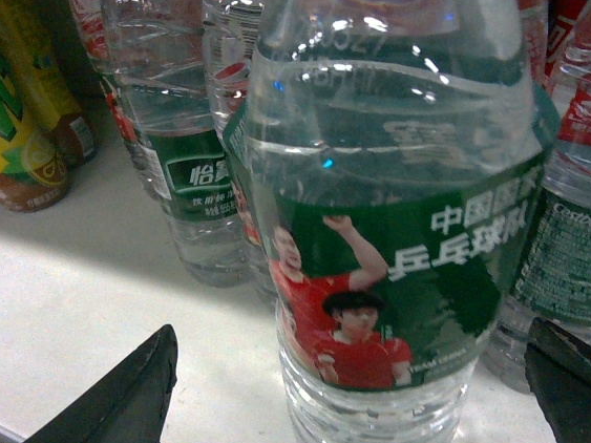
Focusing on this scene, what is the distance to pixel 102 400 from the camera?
73 millimetres

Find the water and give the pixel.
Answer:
(385,295)

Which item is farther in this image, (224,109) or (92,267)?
(92,267)

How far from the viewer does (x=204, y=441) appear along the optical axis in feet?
0.68

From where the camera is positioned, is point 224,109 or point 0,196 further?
point 0,196

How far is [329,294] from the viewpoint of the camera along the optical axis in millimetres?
76

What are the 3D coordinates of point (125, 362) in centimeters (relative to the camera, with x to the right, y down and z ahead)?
(-3.4, 2.9, 8.4)

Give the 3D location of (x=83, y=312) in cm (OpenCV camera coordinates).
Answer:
(-14.4, 6.2, 28.4)

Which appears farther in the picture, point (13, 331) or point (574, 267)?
point (13, 331)

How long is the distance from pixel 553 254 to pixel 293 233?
4.98 inches

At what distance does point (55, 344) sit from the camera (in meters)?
0.27

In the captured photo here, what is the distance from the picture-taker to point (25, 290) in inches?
12.04

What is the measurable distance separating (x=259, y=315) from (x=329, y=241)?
0.681 feet

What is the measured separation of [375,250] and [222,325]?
0.698ft

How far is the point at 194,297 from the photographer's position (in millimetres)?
284

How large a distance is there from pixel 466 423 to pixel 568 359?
5.48 inches

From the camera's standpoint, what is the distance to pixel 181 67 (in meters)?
0.20

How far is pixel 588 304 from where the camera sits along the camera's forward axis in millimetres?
156
